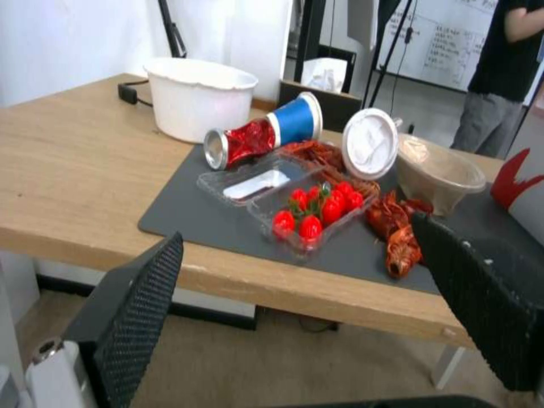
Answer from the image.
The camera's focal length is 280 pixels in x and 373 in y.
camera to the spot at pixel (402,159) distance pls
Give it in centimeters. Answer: About 43.8 cm from the camera.
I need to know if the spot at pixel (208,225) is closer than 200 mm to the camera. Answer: No
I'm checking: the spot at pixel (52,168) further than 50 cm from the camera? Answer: No
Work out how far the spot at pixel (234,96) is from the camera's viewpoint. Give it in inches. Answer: Estimated at 18.8 in.
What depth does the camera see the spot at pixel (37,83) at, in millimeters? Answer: Its depth is about 829 mm.
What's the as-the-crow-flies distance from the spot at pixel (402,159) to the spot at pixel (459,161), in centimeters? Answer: Estimated: 13.6 cm.
